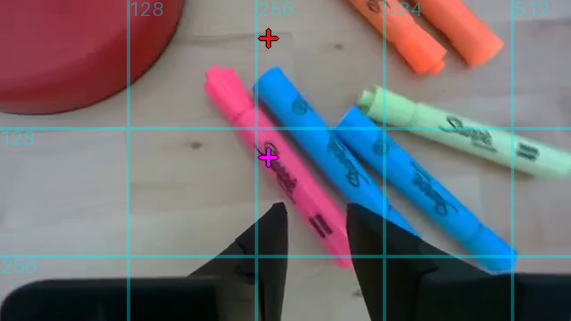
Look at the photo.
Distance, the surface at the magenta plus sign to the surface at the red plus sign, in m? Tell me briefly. It's about 0.074m.
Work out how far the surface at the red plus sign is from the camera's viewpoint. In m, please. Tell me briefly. It's 0.170m away.
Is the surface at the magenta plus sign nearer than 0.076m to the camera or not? no
